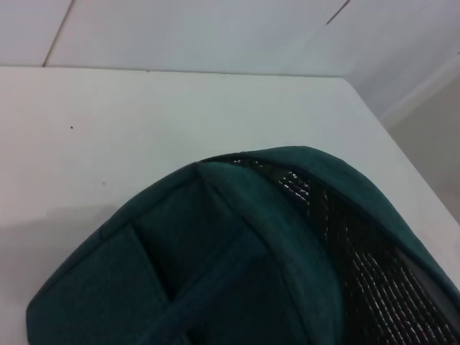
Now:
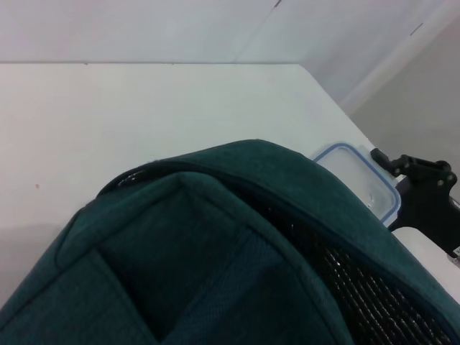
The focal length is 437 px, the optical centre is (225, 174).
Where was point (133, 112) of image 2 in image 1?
[187, 119]
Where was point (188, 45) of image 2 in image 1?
[241, 57]
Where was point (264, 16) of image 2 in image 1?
[315, 33]
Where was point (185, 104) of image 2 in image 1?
[233, 113]
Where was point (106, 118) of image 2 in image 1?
[164, 124]
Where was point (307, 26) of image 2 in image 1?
[356, 43]
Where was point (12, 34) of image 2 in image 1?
[89, 42]
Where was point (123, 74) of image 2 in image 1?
[180, 82]
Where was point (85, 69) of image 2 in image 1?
[147, 76]
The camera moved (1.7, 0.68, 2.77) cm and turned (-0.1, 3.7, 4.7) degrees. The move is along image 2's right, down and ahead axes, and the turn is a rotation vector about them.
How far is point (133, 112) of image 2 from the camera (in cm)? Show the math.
Same point in image 1: (187, 119)
Lens distortion: small
Corrected for the turn = (187, 119) rotated by (0.1, -3.7, -4.7) degrees = (154, 122)
Parallax in x = 154 - 133 = 21 px
Pixels from centre = 154 - 225 = -71 px
Depth = (focal length * move right - pixels from centre * move ahead) / parallax = (437 * 1.7 - (-71) * 2.77) / 21 = (742.9 - (-196.67)) / 21 = 939.57 / 21 = 44.7 cm
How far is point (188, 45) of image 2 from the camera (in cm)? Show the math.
Same point in image 1: (241, 57)
Lens distortion: small
Corrected for the turn = (241, 57) rotated by (0.1, -3.7, -4.7) degrees = (203, 56)
Parallax in x = 203 - 188 = 15 px
Pixels from centre = 203 - 225 = -22 px
Depth = (focal length * move right - pixels from centre * move ahead) / parallax = (437 * 1.7 - (-22) * 2.77) / 15 = (742.9 - (-60.94)) / 15 = 803.84 / 15 = 53.6 cm
